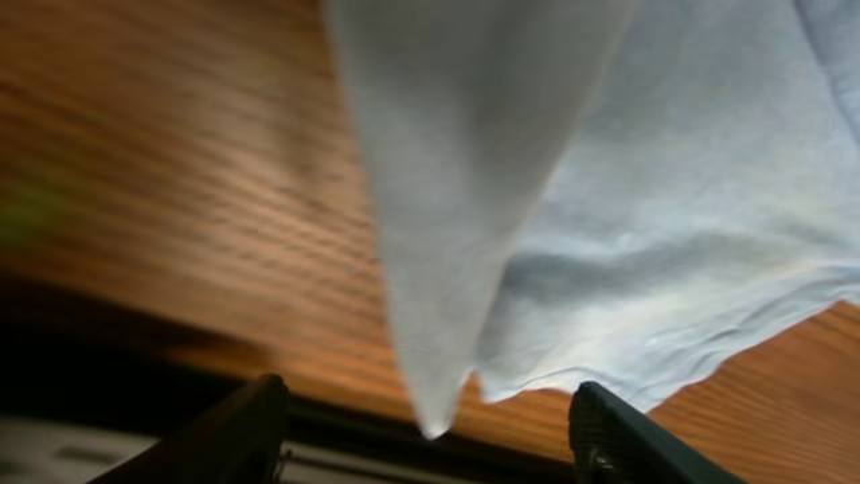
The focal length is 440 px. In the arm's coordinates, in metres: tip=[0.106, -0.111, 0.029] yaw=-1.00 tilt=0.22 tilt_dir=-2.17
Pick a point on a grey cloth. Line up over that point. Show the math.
Grey cloth: pixel (608, 274)
Where the gripper would land: (417, 277)
Offset right in the picture ≈ 0.057 m
Offset up in the picture ≈ -0.001 m
Picture right, in the arm's axes = (cos(yaw), sin(yaw)) = (cos(-1.00), sin(-1.00)) = (0.540, -0.841)
Picture up, in the arm's axes = (-sin(yaw), cos(yaw)) = (0.841, 0.540)
Move = offset right × picture right + offset up × picture up = 0.057 × (0.540, -0.841) + (-0.001) × (0.841, 0.540) = (0.030, -0.048) m
Goal = tip + move = (0.106, -0.111) + (0.030, -0.048) = (0.136, -0.159) m
Length of the move = √(0.030² + (-0.048)²) = 0.057 m
Lined up before moving (within 0.02 m)? 0.057 ≥ 0.02, so no
